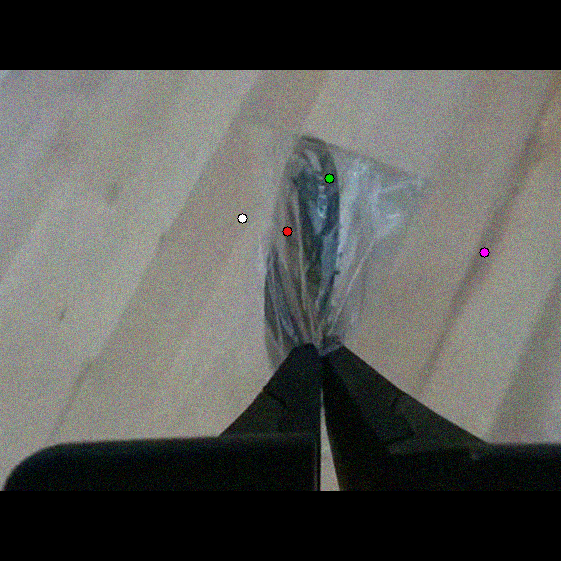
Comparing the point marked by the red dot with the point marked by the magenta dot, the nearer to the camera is the point marked by the red dot.
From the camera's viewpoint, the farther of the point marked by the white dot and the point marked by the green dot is the point marked by the white dot.
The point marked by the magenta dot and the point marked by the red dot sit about 18.2 cm from each other.
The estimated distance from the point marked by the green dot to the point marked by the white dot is 15.6 cm.
